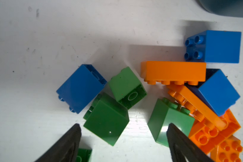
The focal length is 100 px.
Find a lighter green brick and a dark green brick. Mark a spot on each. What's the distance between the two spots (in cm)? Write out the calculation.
Lighter green brick: at (166, 115), depth ≈ 10.6 cm
Dark green brick: at (106, 119), depth ≈ 10.5 cm
Gap in the image plane ≈ 6.3 cm
Depth gap = 10.6 − 10.5 = 0.1 cm
Total distance = √(gap in the image plane² + depth gap²) = √(6.3² + 0.1²) = 6.3 cm
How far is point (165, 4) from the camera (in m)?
0.13
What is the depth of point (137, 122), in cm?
13.8
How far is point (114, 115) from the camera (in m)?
0.10
